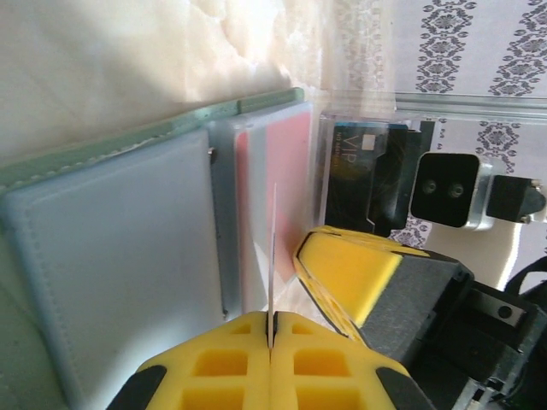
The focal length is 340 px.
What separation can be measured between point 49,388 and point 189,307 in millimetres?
42

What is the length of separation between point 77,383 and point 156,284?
0.027m

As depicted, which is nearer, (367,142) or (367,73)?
(367,142)

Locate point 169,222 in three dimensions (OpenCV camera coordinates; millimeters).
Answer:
(-26, 4, 91)

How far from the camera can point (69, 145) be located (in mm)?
71

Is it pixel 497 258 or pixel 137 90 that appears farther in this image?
pixel 497 258

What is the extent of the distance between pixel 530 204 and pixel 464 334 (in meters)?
0.075

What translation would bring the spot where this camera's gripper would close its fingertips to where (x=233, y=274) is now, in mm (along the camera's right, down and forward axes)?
(-14, -8, 38)

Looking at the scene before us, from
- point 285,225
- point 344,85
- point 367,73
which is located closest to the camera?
point 285,225

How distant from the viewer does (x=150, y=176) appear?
0.271ft

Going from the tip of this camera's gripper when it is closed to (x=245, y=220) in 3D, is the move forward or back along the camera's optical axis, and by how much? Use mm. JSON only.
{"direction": "forward", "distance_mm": 31}

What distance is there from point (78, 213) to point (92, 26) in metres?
0.042

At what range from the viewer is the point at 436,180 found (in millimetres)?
196

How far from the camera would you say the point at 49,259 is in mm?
61

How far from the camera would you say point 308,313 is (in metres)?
0.306

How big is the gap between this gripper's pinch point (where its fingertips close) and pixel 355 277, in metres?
0.060

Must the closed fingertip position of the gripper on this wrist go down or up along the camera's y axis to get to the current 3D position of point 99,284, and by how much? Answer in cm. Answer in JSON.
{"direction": "up", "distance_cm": 1.8}

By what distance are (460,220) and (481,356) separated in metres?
0.070

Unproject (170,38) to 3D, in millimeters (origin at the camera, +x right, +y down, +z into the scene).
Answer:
(-28, -48, 95)

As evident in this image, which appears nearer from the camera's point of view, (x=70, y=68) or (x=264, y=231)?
(x=70, y=68)

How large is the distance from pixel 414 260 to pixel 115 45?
0.132 m

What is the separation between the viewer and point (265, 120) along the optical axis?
12.3cm

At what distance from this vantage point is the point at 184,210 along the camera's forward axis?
9.6 cm

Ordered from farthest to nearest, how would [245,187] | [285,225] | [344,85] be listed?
[344,85], [285,225], [245,187]

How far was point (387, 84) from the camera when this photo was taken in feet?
1.755

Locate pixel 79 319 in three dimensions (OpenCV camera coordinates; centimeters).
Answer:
(-3.9, 2.3, 6.8)

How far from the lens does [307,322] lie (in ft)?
0.275
